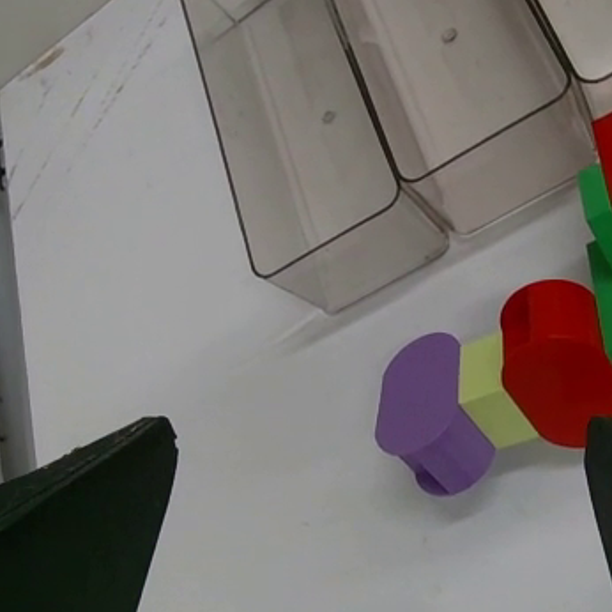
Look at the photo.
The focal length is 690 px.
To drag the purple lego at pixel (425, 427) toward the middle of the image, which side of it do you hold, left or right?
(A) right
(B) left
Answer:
(B)
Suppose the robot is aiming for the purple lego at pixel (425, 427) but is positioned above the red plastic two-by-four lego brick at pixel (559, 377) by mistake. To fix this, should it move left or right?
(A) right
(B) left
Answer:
(B)
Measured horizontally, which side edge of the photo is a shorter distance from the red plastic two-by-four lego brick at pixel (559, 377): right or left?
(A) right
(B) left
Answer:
(A)
